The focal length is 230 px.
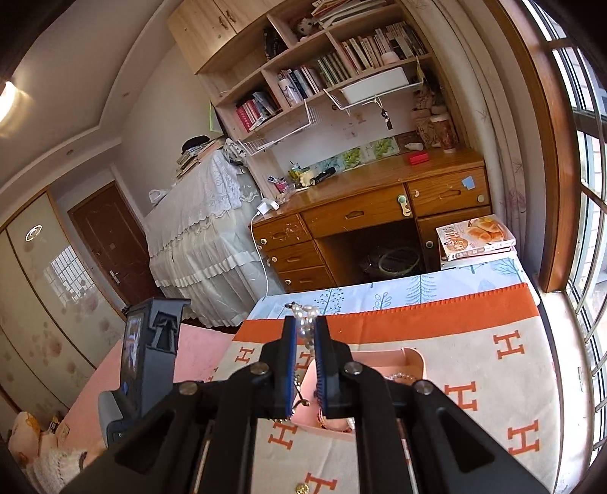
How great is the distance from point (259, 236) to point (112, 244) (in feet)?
8.708

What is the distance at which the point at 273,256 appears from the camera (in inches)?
51.22

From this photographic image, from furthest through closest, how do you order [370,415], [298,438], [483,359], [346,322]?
[346,322] > [298,438] > [483,359] > [370,415]

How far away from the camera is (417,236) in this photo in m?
1.126

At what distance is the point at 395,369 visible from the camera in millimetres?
303

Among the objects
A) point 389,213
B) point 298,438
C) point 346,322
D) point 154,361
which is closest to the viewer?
point 154,361

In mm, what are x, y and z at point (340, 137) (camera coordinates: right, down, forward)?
(218, -752, 1250)

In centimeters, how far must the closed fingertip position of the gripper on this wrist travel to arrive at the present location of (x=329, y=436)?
23.7

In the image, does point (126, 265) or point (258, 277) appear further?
point (126, 265)

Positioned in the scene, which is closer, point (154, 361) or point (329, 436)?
point (154, 361)

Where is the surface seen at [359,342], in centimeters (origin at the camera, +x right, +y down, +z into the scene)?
(9.7, 14.1, 38.3)

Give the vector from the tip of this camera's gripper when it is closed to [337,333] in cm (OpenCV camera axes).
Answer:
(6.1, 9.9, 29.5)

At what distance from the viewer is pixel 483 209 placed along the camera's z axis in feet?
2.250

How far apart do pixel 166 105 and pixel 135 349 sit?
2265 millimetres

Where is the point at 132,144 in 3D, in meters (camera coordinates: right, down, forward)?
(-2.029, -1.382, 1.910)

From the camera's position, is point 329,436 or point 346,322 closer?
point 329,436

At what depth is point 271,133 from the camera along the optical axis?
1335 millimetres

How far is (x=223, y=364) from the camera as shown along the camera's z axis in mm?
490

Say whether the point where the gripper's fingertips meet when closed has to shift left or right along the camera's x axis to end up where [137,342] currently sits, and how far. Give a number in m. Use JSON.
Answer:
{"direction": "left", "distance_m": 0.113}

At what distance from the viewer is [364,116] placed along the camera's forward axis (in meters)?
1.113

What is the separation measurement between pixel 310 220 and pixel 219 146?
766mm

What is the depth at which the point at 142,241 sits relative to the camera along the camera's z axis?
2782 mm

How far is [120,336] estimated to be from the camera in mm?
1850

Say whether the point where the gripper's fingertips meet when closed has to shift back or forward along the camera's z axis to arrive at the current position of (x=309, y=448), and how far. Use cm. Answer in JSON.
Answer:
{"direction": "forward", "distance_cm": 12.3}

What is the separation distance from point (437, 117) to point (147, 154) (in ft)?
8.596

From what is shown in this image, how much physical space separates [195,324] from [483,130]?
2533 mm

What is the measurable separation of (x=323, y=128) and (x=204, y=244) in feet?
3.394
